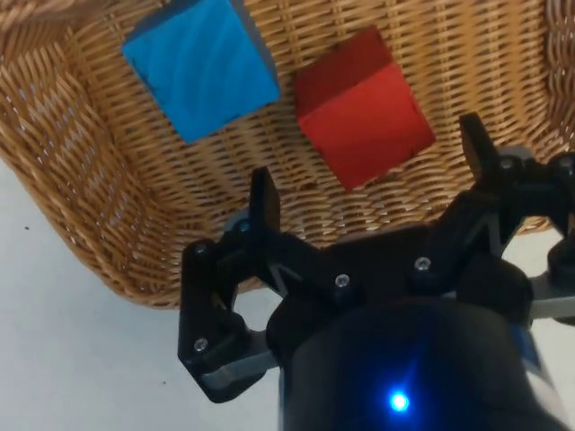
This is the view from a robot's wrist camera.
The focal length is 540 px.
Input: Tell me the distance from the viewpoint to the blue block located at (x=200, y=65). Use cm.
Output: 23.6
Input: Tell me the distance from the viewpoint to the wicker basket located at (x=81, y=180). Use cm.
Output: 28.6
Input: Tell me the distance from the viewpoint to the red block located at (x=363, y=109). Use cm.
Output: 24.6
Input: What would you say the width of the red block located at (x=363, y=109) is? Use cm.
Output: 4.9
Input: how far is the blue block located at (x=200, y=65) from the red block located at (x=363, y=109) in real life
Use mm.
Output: 74
